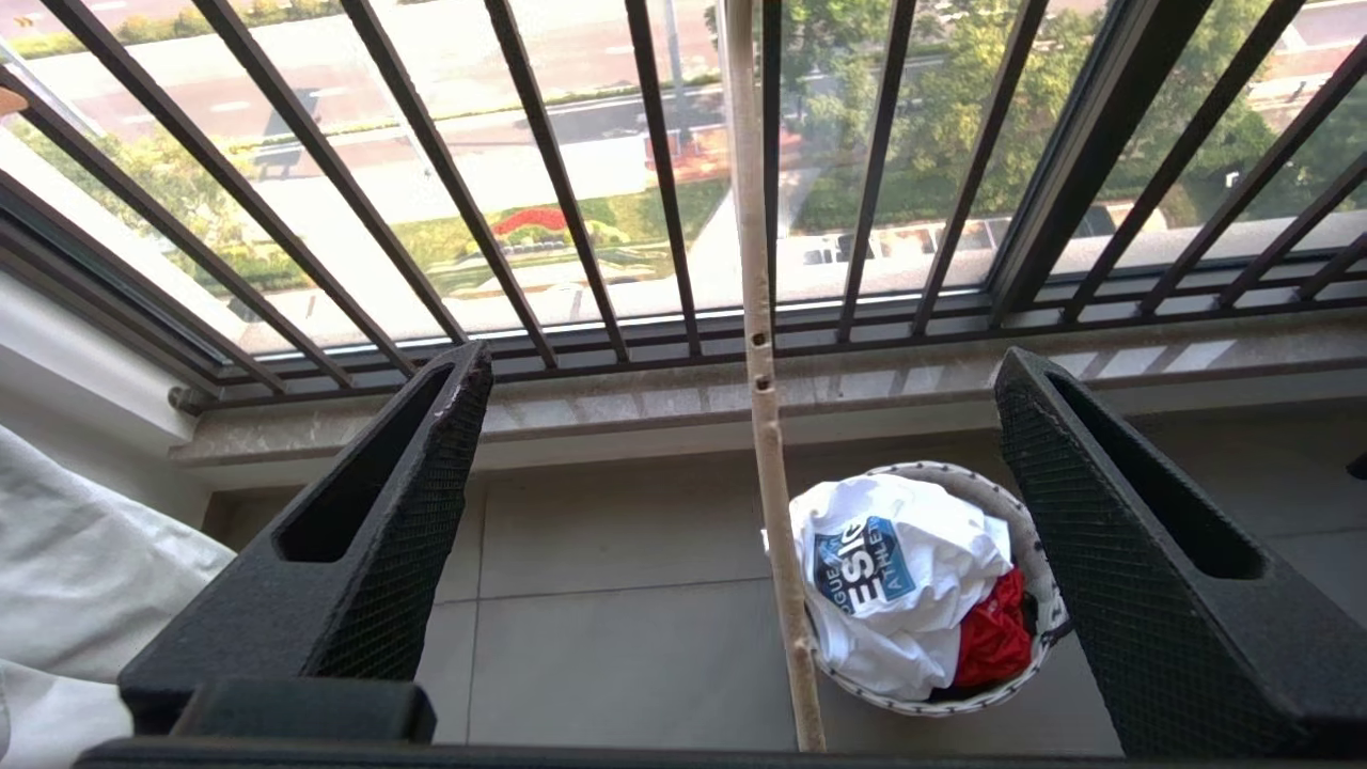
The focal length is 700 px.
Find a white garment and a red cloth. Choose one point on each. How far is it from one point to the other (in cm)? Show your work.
White garment: at (908, 566), depth ≈ 92.1 cm
Red cloth: at (994, 640), depth ≈ 92.8 cm
Difference in the image plane ≈ 15.6 cm
Depth difference = 92.8 − 92.1 = 0.7 cm
Distance = √(difference in the image plane² + depth difference²) = √(15.6² + 0.7²) = 15.6 cm
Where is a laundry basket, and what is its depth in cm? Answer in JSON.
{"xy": [939, 470], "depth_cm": 106.2}
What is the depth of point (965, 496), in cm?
106.7
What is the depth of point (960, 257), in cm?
108.0
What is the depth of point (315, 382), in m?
1.247
